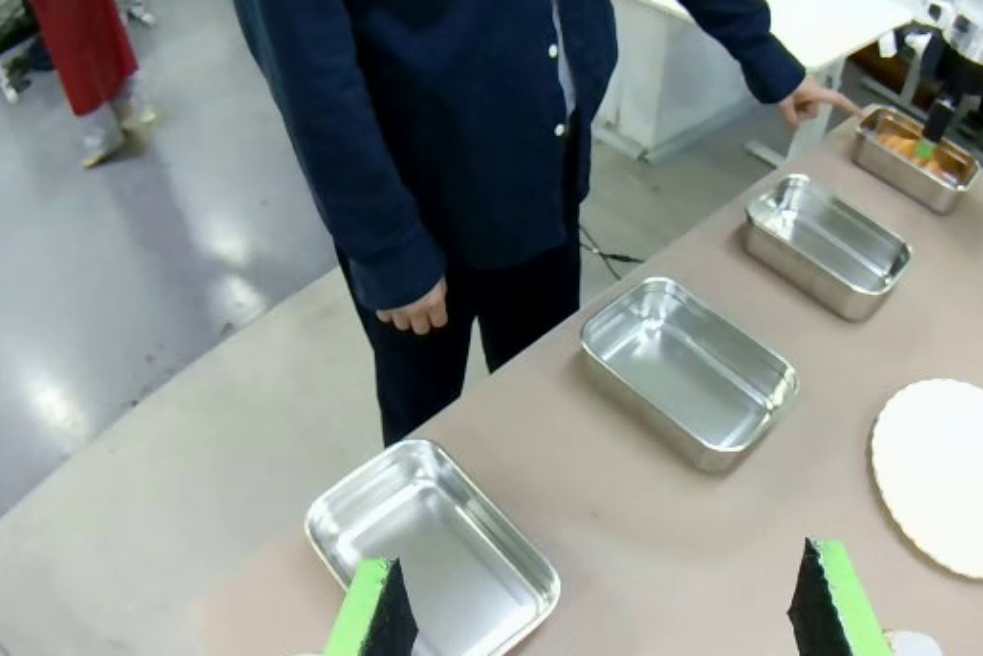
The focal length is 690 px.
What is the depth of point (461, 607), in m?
0.542
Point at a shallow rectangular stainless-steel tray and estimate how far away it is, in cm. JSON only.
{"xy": [479, 584], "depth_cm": 55.5}
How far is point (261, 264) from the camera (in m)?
2.005
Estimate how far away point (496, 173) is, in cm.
66.2
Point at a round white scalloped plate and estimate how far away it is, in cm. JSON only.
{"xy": [964, 475], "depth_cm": 61.8}
